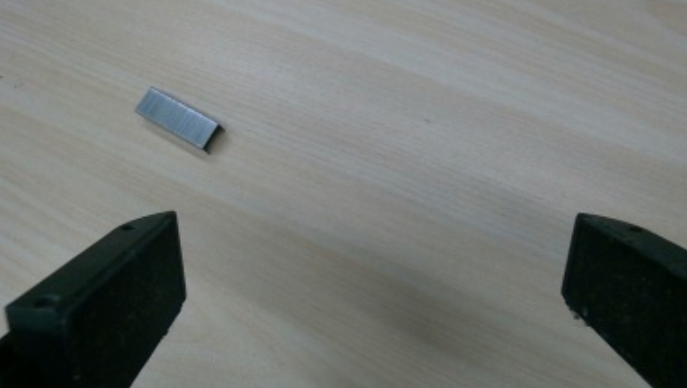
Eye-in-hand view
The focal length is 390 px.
[request] How far are the surface at (619, 157) and the surface at (312, 208) from each other? Reply in plain English.
[reply] The Euclidean distance from the surface at (619, 157) to the surface at (312, 208) measures 118 millimetres.
[request] depth from camera for the surface at (619, 157)
Reply in plain English.
[reply] The surface at (619, 157) sits 148 millimetres from the camera.
[request] camera to the surface at (312, 208) distance pls
Reply in plain English.
[reply] In camera coordinates, the surface at (312, 208) has a depth of 153 millimetres.
[request] Is the surface at (384, 271) nearer to the camera than the surface at (20, 27), or the other way round? Reply in plain English.
[reply] In the depth comparison of the surface at (20, 27) and the surface at (384, 271), the closer one is the surface at (384, 271).
[request] Estimate how far from the lens the surface at (466, 94) is. Reply in plain English.
[reply] The z-distance from the camera to the surface at (466, 94) is 159 millimetres.
[request] How far apart are the surface at (20, 27) and the surface at (384, 271) in real space, point to point? Reply in plain English.
[reply] The straight-line distance between the surface at (20, 27) and the surface at (384, 271) is 203 millimetres.
[request] How far does the surface at (422, 275) lie from the point of view of this shot? Reply in plain English.
[reply] The estimated depth of the surface at (422, 275) from the camera is 144 millimetres.
